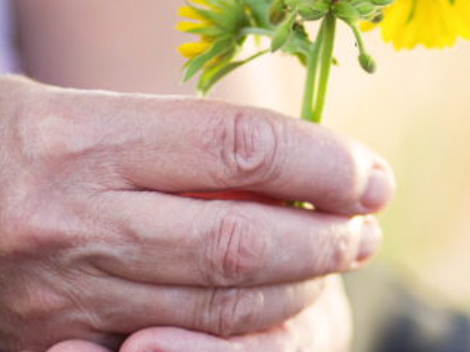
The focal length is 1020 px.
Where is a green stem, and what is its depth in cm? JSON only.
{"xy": [324, 65], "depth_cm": 25.3}
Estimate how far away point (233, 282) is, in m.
0.270
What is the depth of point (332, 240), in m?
0.280
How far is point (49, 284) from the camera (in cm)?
26.9
